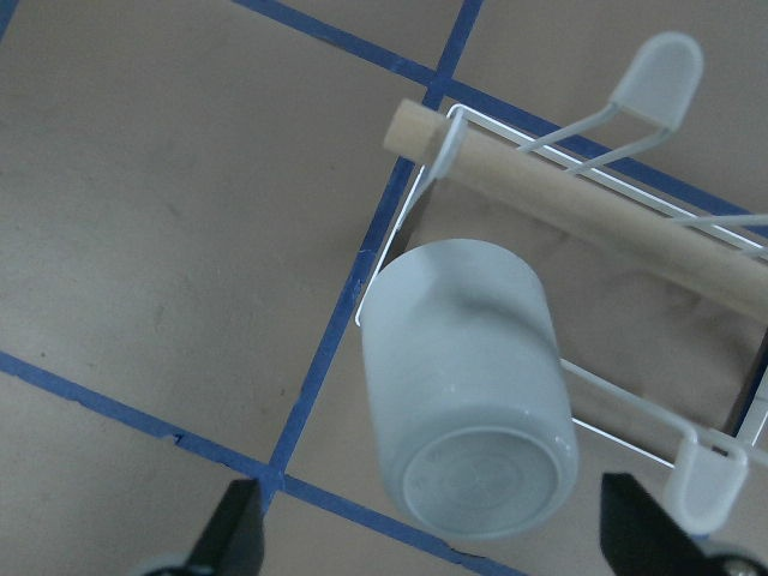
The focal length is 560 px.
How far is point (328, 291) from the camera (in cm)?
31.2
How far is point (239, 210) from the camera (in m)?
0.31
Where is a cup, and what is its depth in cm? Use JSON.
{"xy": [468, 396], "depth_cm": 15.1}
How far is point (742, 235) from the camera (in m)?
0.32
